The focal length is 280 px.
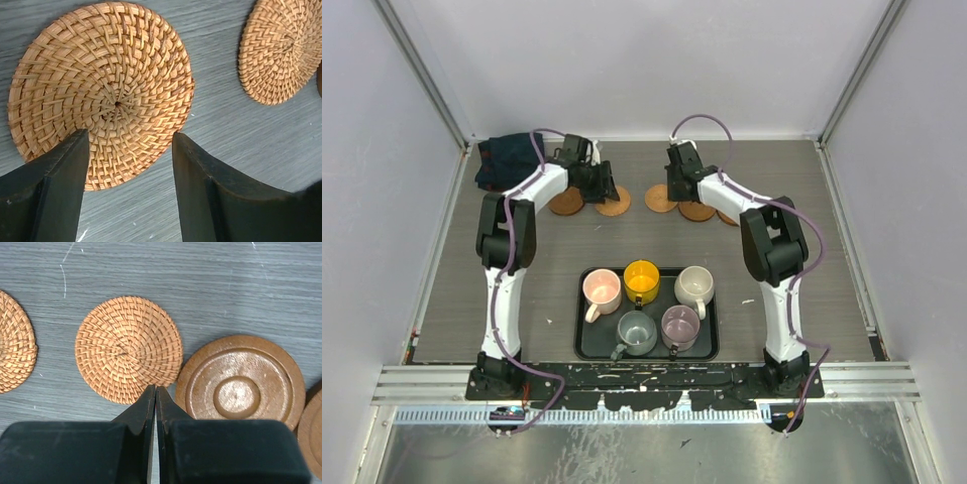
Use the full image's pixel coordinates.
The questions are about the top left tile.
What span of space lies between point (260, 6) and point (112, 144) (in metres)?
0.126

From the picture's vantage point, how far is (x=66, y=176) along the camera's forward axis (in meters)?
0.098

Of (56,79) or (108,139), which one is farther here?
(108,139)

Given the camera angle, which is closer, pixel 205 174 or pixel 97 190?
pixel 205 174

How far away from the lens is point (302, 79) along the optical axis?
0.238 metres

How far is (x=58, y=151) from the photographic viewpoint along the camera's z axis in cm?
10.6

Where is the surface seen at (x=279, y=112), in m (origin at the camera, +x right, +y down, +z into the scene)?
(0.099, -0.007, 0.250)

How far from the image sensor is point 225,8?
173mm

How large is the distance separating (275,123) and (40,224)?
22.4 cm

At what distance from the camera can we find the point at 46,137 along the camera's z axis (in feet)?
0.453

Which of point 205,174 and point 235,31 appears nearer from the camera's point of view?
point 205,174

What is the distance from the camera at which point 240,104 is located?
21.7 cm

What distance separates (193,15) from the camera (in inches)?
6.40

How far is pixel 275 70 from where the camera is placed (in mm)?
215

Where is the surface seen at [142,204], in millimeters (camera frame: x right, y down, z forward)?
(-13, 58, 203)

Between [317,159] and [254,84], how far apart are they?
16.7 centimetres

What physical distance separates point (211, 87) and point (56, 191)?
13.4 centimetres
